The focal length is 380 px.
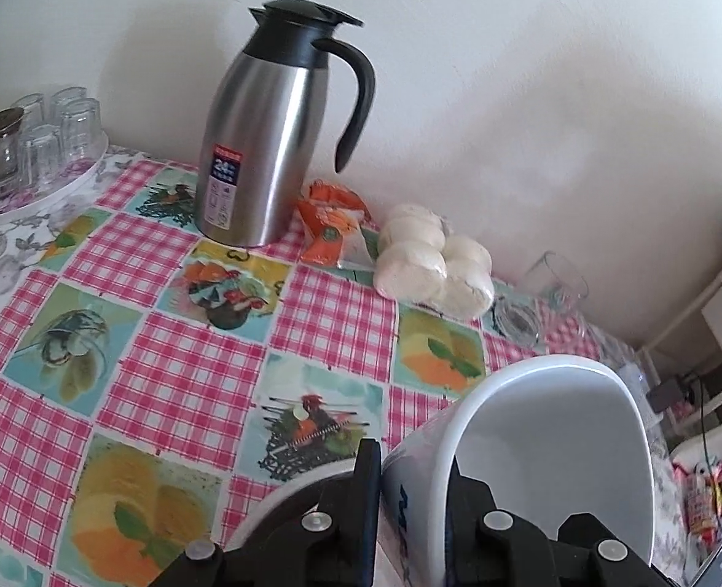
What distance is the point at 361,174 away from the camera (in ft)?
1.794

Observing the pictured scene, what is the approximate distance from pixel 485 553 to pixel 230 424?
264mm

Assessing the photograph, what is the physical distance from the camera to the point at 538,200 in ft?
1.751

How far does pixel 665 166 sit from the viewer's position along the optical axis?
0.441m

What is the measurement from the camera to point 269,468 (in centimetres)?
27.0

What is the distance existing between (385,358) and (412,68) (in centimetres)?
37.5

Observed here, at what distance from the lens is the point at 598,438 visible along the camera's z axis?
124 mm

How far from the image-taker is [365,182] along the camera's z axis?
55.5cm

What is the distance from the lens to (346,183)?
1.831 ft

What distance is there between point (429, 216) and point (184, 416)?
0.368 m

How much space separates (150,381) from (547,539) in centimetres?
31.7

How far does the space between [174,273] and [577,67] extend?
0.565 m

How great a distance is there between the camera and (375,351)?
1.281 feet

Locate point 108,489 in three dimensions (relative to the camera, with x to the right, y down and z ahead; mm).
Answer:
(-197, 135, 208)

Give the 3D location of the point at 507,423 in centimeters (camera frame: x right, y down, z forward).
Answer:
(6.3, 5.5, 14.6)

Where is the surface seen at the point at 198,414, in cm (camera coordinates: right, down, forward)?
(-13.7, 9.5, 28.1)

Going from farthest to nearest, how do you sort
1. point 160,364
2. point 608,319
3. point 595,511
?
1. point 608,319
2. point 160,364
3. point 595,511

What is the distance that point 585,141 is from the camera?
1.499 feet

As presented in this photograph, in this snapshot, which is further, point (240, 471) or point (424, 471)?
point (240, 471)

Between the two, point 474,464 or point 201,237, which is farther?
point 201,237

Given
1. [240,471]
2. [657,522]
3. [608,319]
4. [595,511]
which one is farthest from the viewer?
[608,319]

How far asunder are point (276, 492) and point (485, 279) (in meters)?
0.340

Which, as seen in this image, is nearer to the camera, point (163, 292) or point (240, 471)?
point (240, 471)
